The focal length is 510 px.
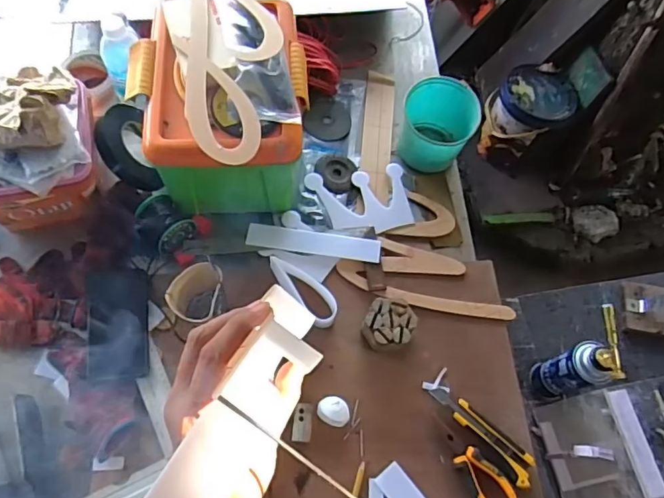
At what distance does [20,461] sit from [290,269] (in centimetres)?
43.4

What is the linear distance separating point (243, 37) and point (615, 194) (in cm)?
135.8

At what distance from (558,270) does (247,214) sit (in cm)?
111.2

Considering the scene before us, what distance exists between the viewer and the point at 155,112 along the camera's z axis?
27.30 inches

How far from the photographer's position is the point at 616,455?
705 mm

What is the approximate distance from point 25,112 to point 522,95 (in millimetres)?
1256

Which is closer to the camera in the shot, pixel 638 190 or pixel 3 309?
pixel 3 309

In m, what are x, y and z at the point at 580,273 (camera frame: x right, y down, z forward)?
(0.748, 0.078, 1.556)

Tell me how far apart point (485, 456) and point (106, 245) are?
60.6cm

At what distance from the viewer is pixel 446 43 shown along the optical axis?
5.844ft

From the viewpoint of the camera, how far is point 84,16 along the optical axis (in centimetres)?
90.8

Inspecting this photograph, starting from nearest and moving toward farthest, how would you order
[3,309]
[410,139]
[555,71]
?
[3,309]
[410,139]
[555,71]

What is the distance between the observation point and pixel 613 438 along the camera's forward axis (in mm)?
711

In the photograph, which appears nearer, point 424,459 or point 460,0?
point 424,459

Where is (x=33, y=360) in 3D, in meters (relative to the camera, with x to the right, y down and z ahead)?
(-0.429, 0.162, 0.720)

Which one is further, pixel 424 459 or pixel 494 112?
pixel 494 112

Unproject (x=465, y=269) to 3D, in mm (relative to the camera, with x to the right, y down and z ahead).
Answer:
(207, 34, 802)

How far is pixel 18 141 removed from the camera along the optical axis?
691mm

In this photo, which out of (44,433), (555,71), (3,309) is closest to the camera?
(44,433)

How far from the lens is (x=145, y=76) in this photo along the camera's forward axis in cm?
71.7

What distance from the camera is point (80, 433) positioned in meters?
0.66

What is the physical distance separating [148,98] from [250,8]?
0.19 meters

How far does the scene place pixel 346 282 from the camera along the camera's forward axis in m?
0.79
